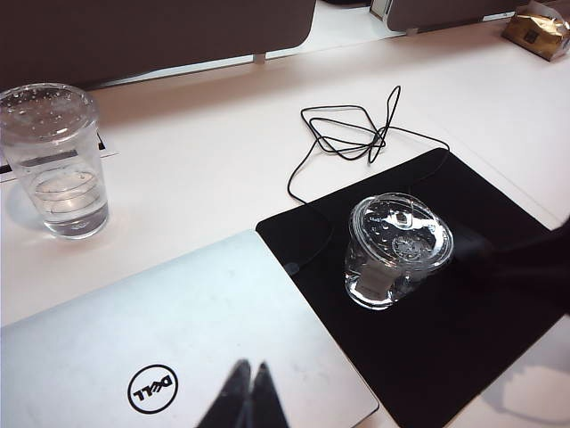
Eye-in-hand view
The silver laptop at x=87, y=361 is located 31.8 centimeters from the end effector's fingertips.
In the pointing direction, the distance still to close between the jaws and the cup at x=48, y=119 is 28.9 centimeters.
The cup at x=48, y=119 is positioned to the gripper's left.
